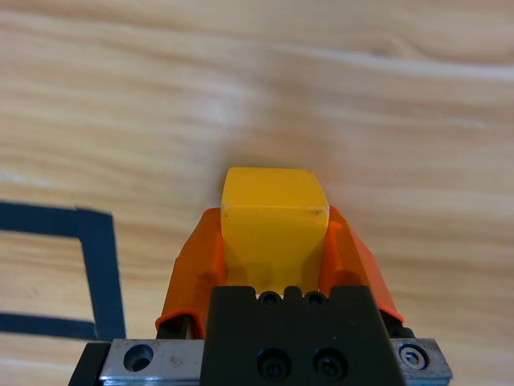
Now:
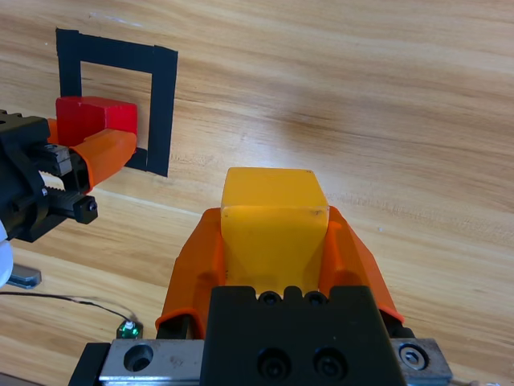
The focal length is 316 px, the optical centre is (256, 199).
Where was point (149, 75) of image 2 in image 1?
[77, 241]
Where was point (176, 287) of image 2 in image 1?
on the gripper
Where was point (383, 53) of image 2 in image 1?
[406, 204]
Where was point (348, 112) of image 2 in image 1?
hidden
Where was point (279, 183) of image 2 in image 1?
moved
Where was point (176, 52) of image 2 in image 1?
[109, 214]
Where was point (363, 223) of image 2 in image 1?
hidden
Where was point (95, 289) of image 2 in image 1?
out of view
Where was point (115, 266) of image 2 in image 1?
out of view
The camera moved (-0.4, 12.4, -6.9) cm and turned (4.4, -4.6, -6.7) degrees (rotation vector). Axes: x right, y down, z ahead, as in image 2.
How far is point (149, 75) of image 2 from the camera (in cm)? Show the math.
In image 1: (77, 241)
Lens distortion: small
Without the rotation = (77, 241) rotated by (-4.4, 4.6, 6.7) degrees = (103, 244)
Disparity in y = 244 - 75 = 169 px
Pixels from centre = 244 - 199 = 45 px
Depth = (focal length × move down - pixels from centre × move ahead) / disparity = (316 × 12.4 - 45 × (-6.9)) / 169 = (3918.4 - (-310.5)) / 169 = 4228.9 / 169 = 25.0 cm
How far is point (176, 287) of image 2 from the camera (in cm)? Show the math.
In image 1: it moves with the camera, so can't triangulate
Estimated depth ≈ 9.8 cm
